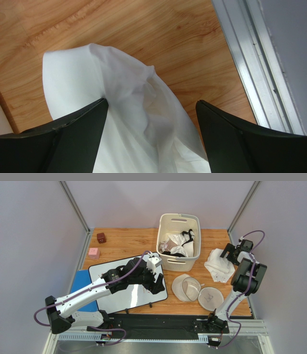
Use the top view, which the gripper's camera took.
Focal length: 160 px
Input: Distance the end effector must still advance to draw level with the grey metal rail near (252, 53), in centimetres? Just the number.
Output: 3
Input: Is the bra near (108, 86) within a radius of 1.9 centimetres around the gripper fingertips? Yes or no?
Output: No
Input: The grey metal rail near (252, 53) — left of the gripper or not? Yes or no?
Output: No
